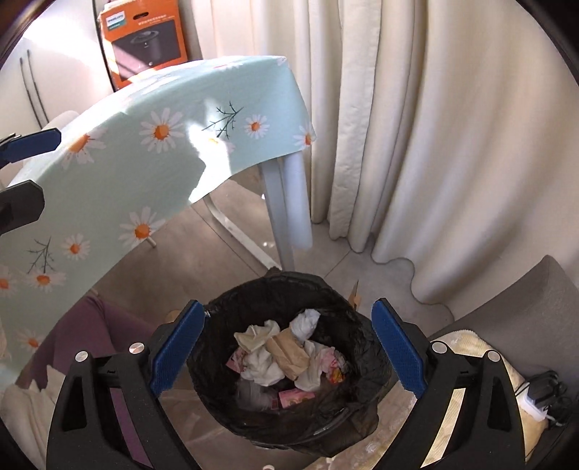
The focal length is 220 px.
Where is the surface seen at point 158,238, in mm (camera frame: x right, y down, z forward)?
(-635, -14, 1002)

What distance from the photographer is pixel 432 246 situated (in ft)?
2.119

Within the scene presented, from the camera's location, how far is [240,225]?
1037 mm

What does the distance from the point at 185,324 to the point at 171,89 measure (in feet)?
0.788

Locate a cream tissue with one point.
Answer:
(255, 336)

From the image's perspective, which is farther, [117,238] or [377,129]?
[377,129]

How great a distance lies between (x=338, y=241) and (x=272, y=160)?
62.9 centimetres

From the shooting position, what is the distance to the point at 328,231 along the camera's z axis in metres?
0.963

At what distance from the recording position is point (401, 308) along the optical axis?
722 mm

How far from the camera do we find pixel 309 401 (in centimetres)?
31.3

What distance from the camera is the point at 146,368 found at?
0.058 metres

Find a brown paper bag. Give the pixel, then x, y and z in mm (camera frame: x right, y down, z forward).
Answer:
(288,353), at (7, 195, 355)

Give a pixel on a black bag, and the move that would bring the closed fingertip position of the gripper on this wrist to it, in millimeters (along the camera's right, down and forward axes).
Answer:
(326,289), offset (58, 32, 178)

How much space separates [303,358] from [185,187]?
1.088ft

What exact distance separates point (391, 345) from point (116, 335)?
62.1 cm

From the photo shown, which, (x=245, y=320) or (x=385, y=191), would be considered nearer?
(x=245, y=320)

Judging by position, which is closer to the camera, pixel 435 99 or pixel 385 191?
pixel 435 99

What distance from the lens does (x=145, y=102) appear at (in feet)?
0.555

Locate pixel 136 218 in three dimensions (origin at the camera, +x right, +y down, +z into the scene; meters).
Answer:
(-0.191, -0.029, 0.241)

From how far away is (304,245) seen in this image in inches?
20.68
